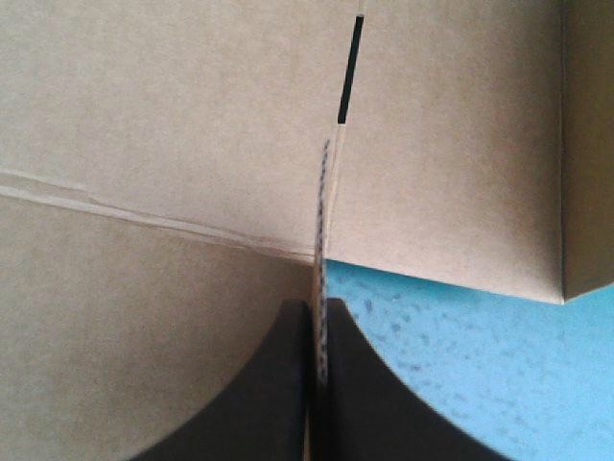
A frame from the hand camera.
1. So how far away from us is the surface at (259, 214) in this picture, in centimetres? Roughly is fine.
approximately 22 cm
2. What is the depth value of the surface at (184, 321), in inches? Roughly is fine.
approximately 8 in
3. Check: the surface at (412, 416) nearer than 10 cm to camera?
yes
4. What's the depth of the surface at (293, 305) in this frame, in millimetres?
approximately 113 mm
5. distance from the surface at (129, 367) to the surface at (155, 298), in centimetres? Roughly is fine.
approximately 3 cm
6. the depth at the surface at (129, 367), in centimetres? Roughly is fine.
approximately 19 cm
